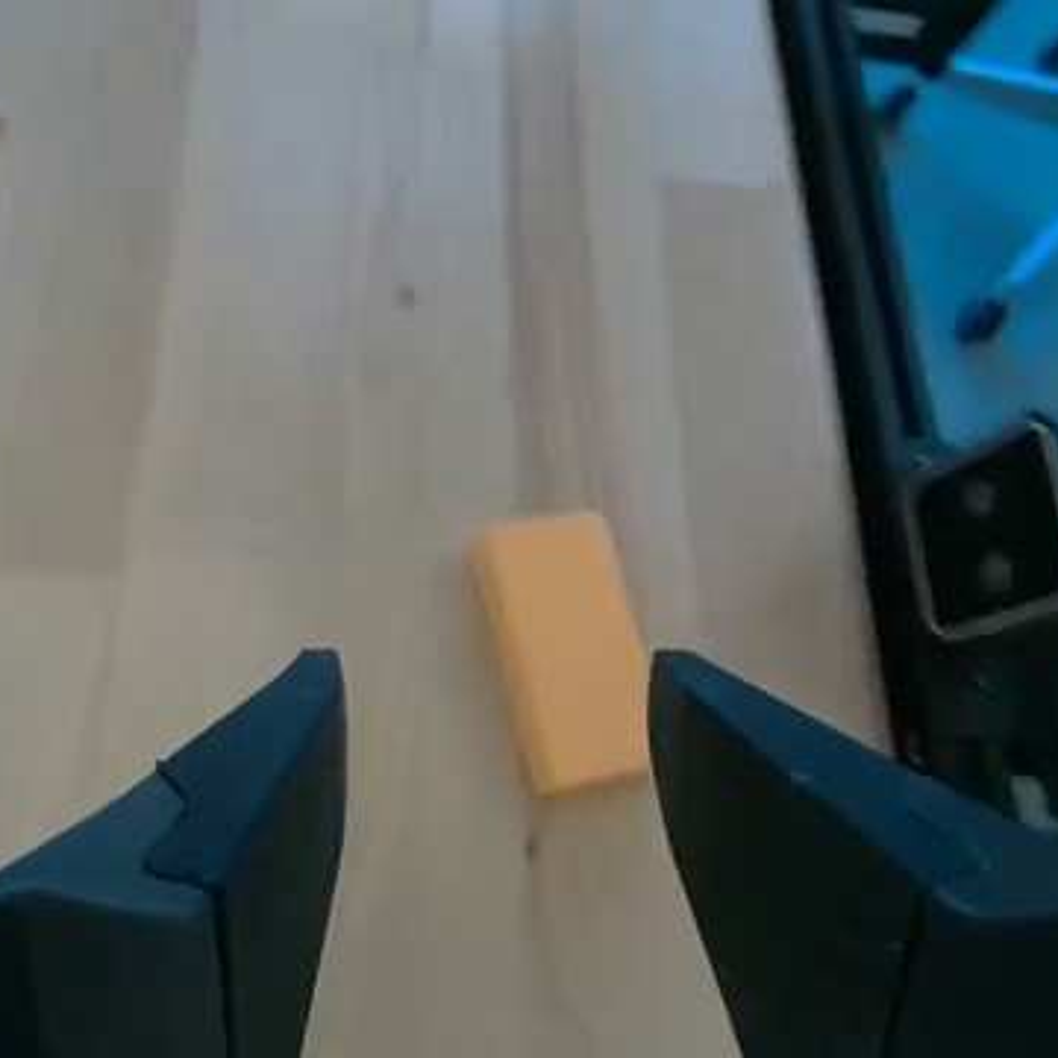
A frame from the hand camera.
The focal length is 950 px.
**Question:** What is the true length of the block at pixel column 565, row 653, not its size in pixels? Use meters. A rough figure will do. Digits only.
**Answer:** 0.06

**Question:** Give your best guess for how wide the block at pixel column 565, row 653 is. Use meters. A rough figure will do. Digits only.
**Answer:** 0.03

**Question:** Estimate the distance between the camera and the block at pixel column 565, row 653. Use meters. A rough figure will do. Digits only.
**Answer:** 0.22

